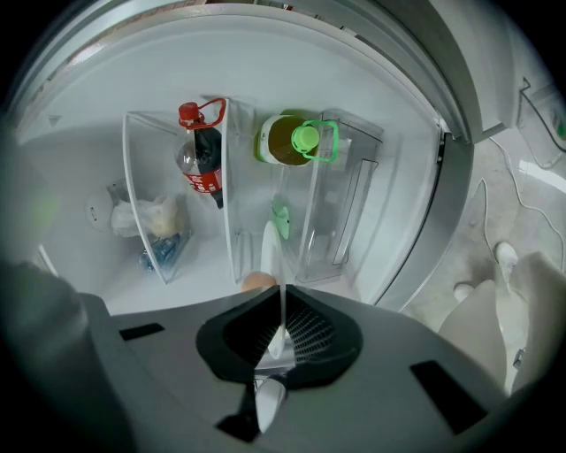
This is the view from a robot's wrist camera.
Operator: Which of the egg at (257,281) and point (211,306) is at the greater distance from the camera?
Robot: The egg at (257,281).
Operator: Let me know how far beyond point (329,225) point (175,180) sits along the viewing direction. No need to be exact. Spell it out.
Robot: Twelve centimetres.
Operator: Say the depth of point (200,180). No need to be exact. Spell it out.
Robot: Twenty-four centimetres.
Operator: What's the 3D distance the egg at (257,281) to point (329,225)? No need to be exact. Spell it out.
Robot: Twenty-two centimetres.
Operator: At what distance from the camera does point (315,199) appear? No need to be exact. Spell it out.
Robot: Twenty-six centimetres.
